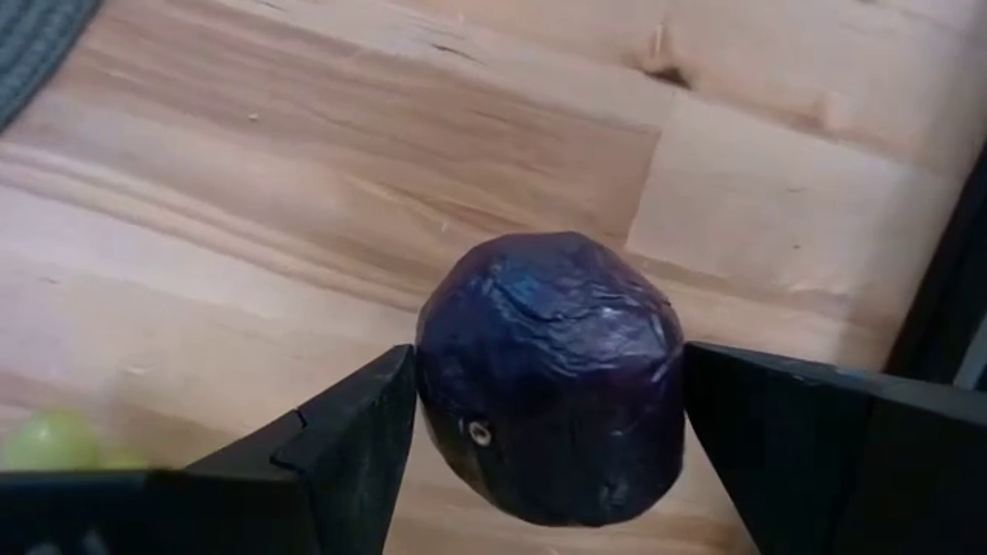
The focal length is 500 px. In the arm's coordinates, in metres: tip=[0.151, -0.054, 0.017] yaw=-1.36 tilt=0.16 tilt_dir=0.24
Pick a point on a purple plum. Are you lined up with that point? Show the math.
Purple plum: at (551, 378)
Where the gripper would land: (551, 364)
Offset right in the picture: about -0.002 m
Offset up in the picture: about 0.006 m (measured parallel to the ground, though from here the point appears below the landing spot)
Picture right, in the arm's axes = (cos(yaw), sin(yaw)) = (cos(-1.36), sin(-1.36)) = (0.209, -0.978)
Picture up, in the arm's axes = (-sin(yaw), cos(yaw)) = (0.978, 0.209)
Move = offset right * picture right + offset up * picture up = -0.002 * (0.209, -0.978) + 0.006 * (0.978, 0.209) = (0.005, 0.003) m
Goal = tip + move = (0.151, -0.054) + (0.005, 0.003) = (0.156, -0.051) m
Length of the move = sqrt(0.005^2 + 0.003^2) = 0.006 m
Lined up (within 0.02 m)? 0.006 < 0.02, so yes
